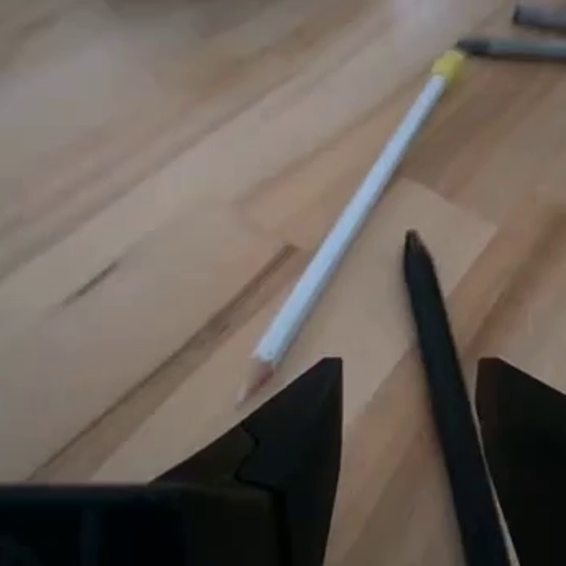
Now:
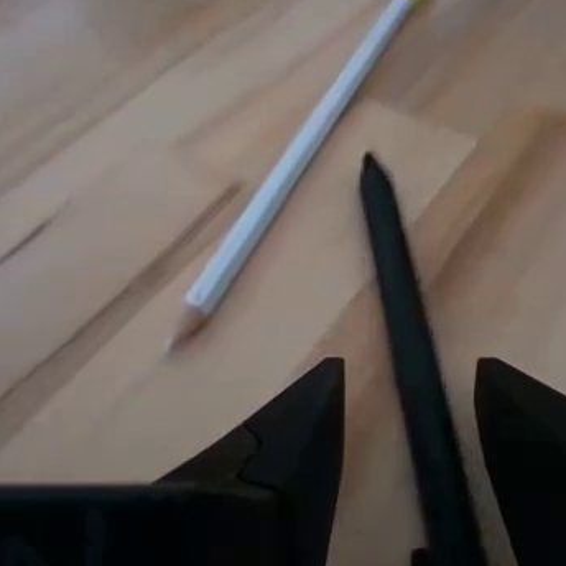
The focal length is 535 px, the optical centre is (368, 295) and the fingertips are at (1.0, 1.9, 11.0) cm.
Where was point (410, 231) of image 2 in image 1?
[446, 304]
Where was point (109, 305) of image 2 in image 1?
[182, 351]
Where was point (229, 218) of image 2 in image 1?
[289, 277]
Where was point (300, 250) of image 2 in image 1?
[351, 315]
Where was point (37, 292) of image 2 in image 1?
[111, 331]
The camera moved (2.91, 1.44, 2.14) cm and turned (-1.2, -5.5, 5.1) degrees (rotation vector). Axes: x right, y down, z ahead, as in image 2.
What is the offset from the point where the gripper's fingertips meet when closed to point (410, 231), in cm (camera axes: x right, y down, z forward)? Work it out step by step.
Same point in image 1: (446, 304)
Lens distortion: small
Corrected for the turn = (446, 304) rotated by (1.2, 5.5, -5.1) degrees = (499, 283)
Shift in x = 499 - 410 = 89 px
Pixels from centre = 499 - 368 = 131 px
Depth = (focal length * move right - pixels from centre * move ahead) / shift = (535 * 2.91 - 131 * 2.14) / 89 = (1556.85 - 280.34) / 89 = 1276.51 / 89 = 14.3 cm
Right of the camera = (x - centre x) * depth / focal length = (410 - 368) * 14.3 / 535 = 1.1 cm
Down from the camera = (y - centre y) * depth / focal length = (231 - 295) * 14.3 / 535 = -1.7 cm
Offset = (right, down, depth) - fingertips = (1.1, -1.7, 14.3) - (1.0, 1.9, 11.0) = (0.1, -3.6, 3.3) cm
Is that point where the fingertips would close? no
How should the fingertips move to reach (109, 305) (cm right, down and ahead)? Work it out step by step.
Same point in image 1: (182, 351)
Lens distortion: small
Corrected for the turn = (182, 351) rotated by (1.2, 5.5, -5.1) degrees = (243, 352)
Shift in x = 243 - 109 = 134 px
Pixels from centre = 243 - 368 = -125 px
Depth = (focal length * move right - pixels from centre * move ahead) / shift = (535 * 2.91 - (-125) * 2.14) / 134 = (1556.85 - (-267.5)) / 134 = 1824.35 / 134 = 13.6 cm
Right of the camera = (x - centre x) * depth / focal length = (109 - 368) * 13.6 / 535 = -6.6 cm
Down from the camera = (y - centre y) * depth / focal length = (305 - 295) * 13.6 / 535 = 0.3 cm
Offset = (right, down, depth) - fingertips = (-6.6, 0.3, 13.6) - (1.0, 1.9, 11.0) = (-7.6, -1.6, 2.6) cm
Is that point where the fingertips would close? no
